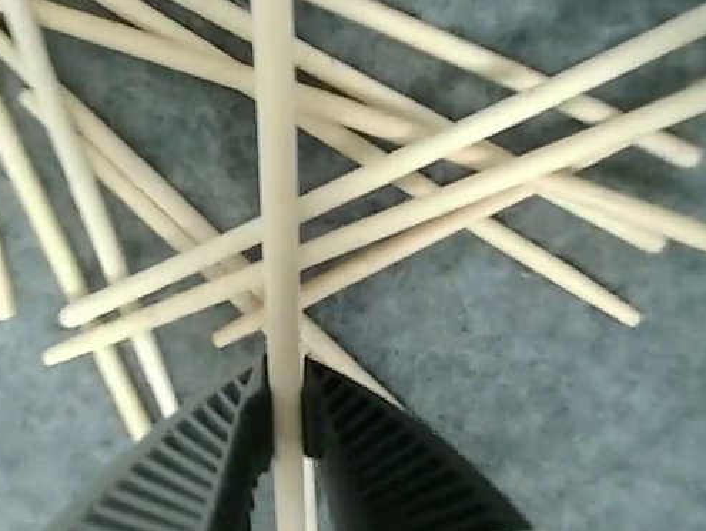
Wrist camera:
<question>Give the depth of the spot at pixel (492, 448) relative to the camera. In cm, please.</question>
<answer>About 18.0cm.</answer>
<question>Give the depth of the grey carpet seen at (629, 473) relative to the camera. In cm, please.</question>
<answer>About 18.0cm.</answer>
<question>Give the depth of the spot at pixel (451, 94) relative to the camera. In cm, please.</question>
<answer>About 15.3cm.</answer>
